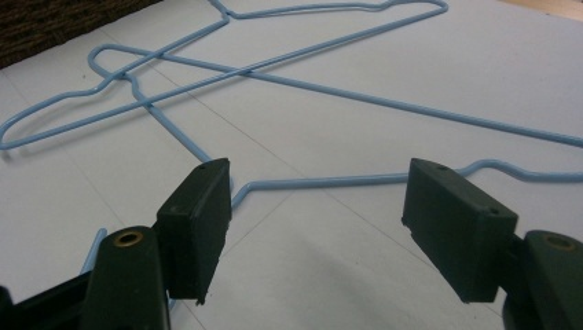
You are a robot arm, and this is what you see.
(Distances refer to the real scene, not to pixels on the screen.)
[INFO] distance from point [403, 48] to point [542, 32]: 130 millimeters
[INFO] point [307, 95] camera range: 229 millimeters
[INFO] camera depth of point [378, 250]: 152 millimeters
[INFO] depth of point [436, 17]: 293 millimeters
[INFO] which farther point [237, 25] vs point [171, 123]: point [237, 25]
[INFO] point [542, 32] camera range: 269 millimeters
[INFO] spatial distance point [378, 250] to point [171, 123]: 163 millimeters
